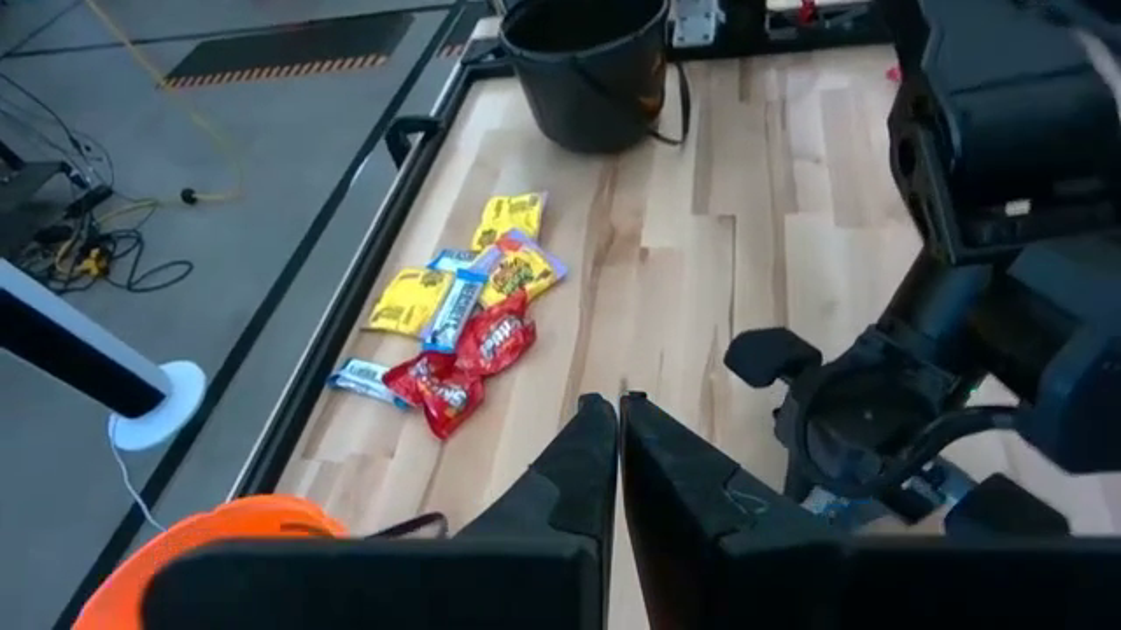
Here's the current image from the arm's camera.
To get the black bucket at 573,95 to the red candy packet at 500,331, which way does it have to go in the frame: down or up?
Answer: down
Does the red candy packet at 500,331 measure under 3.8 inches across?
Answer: yes
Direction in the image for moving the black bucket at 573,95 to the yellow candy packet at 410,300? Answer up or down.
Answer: down
